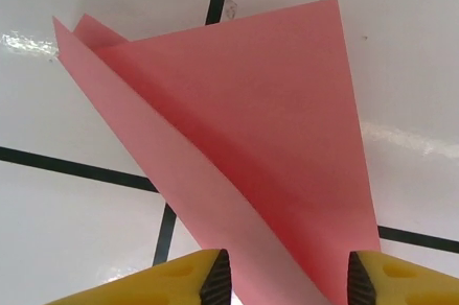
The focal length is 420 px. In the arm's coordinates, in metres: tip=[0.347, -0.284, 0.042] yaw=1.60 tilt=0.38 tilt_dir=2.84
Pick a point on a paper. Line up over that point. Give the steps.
Paper: pixel (235, 115)
Going straight down, the gripper lands at: (272, 210)
Gap right in the picture ≈ -0.011 m
Gap up in the picture ≈ 0.031 m
Picture right, in the arm's axes = (cos(yaw), sin(yaw)) = (cos(1.60), sin(1.60)) = (-0.029, 1.000)
Picture up, in the arm's axes = (-sin(yaw), cos(yaw)) = (-1.000, -0.029)
Move = gap right × picture right + gap up × picture up = -0.011 × (-0.029, 1.000) + 0.031 × (-1.000, -0.029) = (-0.031, -0.012) m
New position = tip + move = (0.347, -0.284) + (-0.031, -0.012) = (0.316, -0.296) m
Length of the move = √((-0.031)² + (-0.012)²) = 0.033 m
Lined up already (within 0.02 m)? 0.033 ≥ 0.02, so no
